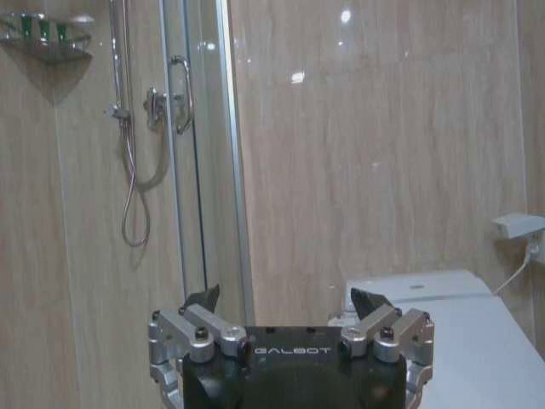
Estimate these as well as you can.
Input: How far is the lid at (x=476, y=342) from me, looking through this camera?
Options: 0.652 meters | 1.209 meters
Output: 0.652 meters
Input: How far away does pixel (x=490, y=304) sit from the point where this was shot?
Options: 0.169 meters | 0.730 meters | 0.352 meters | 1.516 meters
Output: 0.730 meters
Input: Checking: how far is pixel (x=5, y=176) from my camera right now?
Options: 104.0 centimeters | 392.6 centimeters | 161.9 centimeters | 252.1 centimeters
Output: 104.0 centimeters
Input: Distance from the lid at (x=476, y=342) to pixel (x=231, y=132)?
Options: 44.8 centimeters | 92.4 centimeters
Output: 92.4 centimeters
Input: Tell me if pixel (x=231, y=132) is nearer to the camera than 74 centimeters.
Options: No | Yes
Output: No
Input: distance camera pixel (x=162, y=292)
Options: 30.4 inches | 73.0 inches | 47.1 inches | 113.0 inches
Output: 47.1 inches
